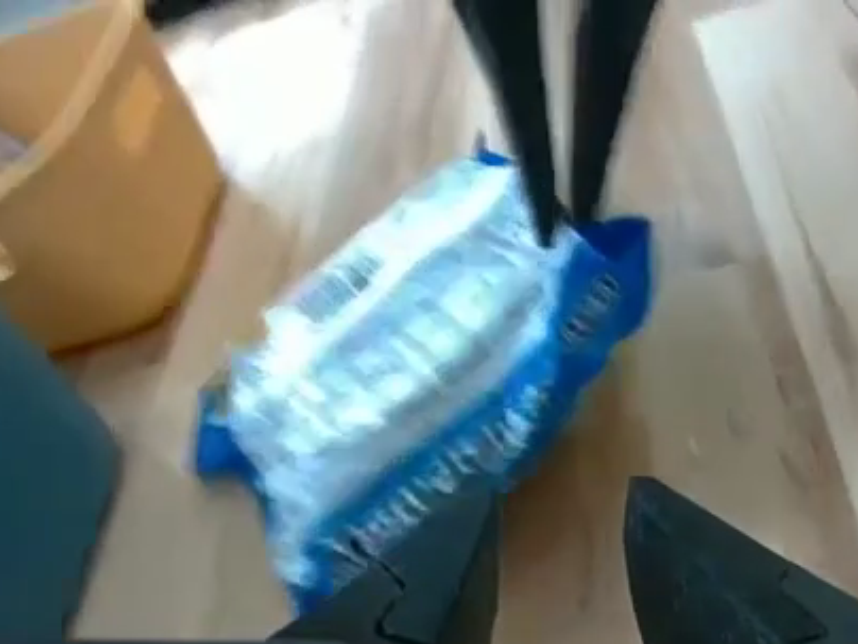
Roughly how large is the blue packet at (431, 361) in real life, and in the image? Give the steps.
True size ≈ 10.6 cm
Edge pixels: (264, 507), (588, 226)
Size in the image = √((588 − 264)² + (507 − 226)²) = 429 px
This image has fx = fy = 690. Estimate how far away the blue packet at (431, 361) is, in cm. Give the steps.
Distance from the camera = focal length × true size / size in the image = 690 × 10.6 / 429 = 17.0 cm
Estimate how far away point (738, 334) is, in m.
0.20
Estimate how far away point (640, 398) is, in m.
0.19
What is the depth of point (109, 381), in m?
0.27
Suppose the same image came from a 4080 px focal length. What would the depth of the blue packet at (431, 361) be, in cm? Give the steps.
Distance from the camera = focal length × true size / size in the image = 4080 × 10.6 / 429 = 100.8 cm
